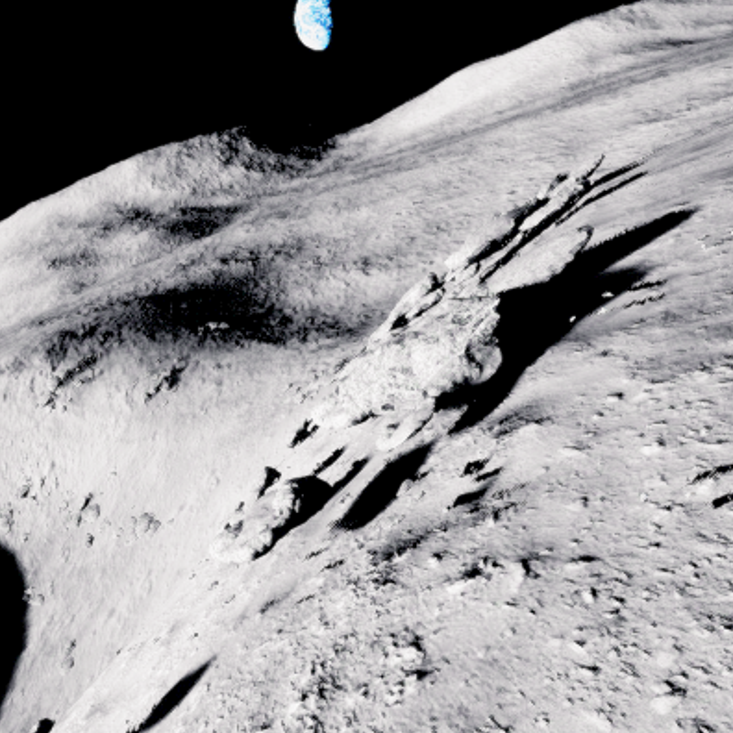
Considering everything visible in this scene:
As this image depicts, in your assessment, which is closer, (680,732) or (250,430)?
(680,732)

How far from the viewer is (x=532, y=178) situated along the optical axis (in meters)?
76.6

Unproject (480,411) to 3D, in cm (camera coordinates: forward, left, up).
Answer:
(453, -82, -36)

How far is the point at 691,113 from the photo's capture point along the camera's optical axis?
2741 inches

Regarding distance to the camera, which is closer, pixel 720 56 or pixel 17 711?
pixel 17 711

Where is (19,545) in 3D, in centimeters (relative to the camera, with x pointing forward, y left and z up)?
(4855, 3120, -1608)

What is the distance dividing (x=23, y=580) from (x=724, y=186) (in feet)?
174

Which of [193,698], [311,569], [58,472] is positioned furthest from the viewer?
[58,472]

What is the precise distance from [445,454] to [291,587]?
1.50m

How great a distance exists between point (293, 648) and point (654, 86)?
9813 cm

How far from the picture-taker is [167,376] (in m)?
57.1

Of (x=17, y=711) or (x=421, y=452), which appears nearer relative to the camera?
(x=421, y=452)

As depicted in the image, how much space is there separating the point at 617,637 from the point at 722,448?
3.55ft

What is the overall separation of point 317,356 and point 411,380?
145 ft

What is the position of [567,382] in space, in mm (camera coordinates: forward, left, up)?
(3881, -1224, -121)

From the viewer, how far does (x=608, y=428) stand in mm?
3113

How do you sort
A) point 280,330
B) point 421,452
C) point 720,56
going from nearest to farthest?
point 421,452 → point 280,330 → point 720,56

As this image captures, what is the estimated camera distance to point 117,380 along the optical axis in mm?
59127

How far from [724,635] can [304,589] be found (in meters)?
2.79

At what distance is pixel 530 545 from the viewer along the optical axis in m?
2.46

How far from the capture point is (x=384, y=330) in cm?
1265

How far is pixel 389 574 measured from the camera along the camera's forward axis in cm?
312

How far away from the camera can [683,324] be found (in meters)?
3.94
